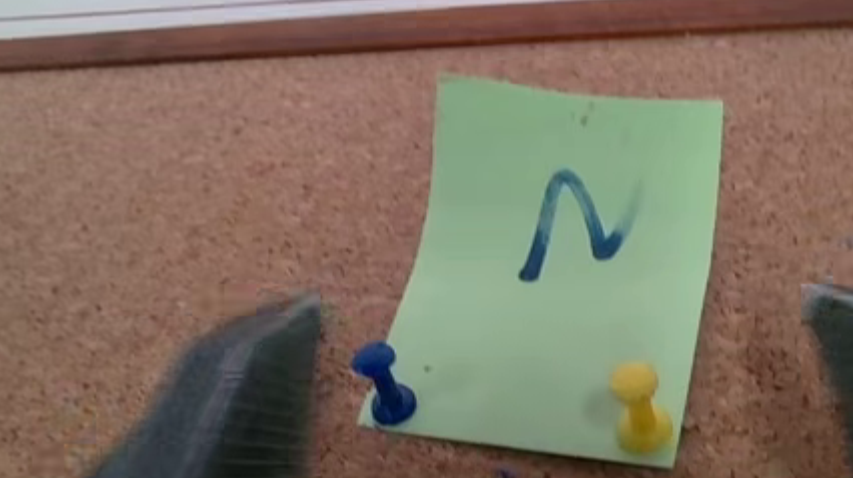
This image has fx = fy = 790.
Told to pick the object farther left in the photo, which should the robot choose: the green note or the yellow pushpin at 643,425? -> the green note
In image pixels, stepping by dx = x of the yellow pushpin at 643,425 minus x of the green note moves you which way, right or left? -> right
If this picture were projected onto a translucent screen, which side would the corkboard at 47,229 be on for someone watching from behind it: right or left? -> right
